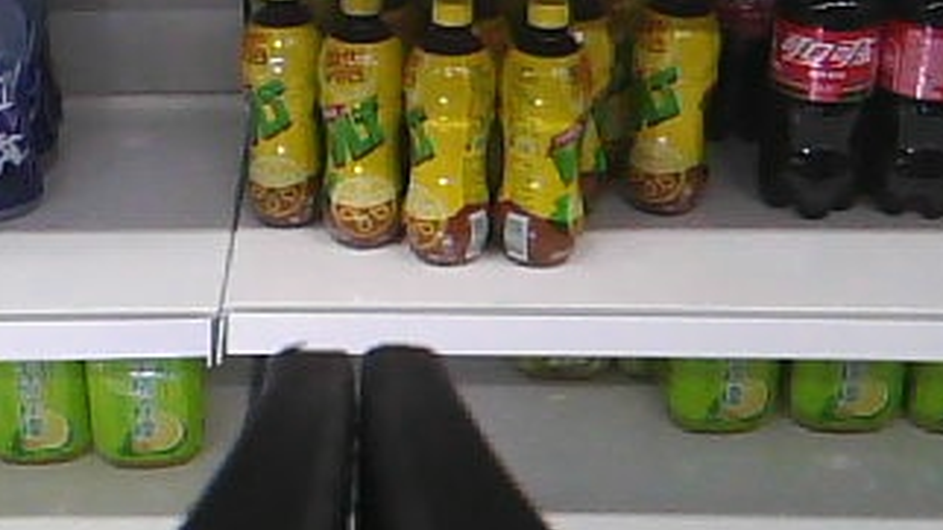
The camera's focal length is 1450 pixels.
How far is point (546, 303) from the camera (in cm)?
103.5
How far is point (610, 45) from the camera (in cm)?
108.4
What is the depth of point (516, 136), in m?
1.039
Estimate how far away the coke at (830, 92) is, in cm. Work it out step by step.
Actual span ≈ 6.7 cm
Edges: (772, 86), (865, 96)
Apparent span = √((865 - 772)² + (96 - 86)²) = 94 px
Depth = focal length × actual span / apparent span = 1450 × 6.7 / 94 = 103.4 cm
